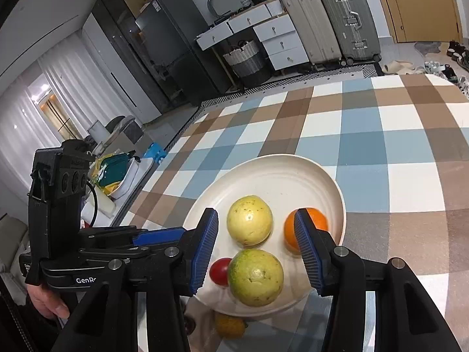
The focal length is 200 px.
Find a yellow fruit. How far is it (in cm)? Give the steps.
Location: (249, 220)
Edge pixels: (237, 199), (261, 243)
Apparent span = sqrt((261 - 237)^2 + (243 - 199)^2) = 50 px
Physical span: about 4.9 cm
Depth = focal length * physical span / apparent span = 200 * 4.9 / 50 = 19.6 cm
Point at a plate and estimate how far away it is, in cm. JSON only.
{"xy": [279, 173], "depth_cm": 25.6}
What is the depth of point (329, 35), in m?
1.277
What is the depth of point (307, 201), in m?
0.214
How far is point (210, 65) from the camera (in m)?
1.952
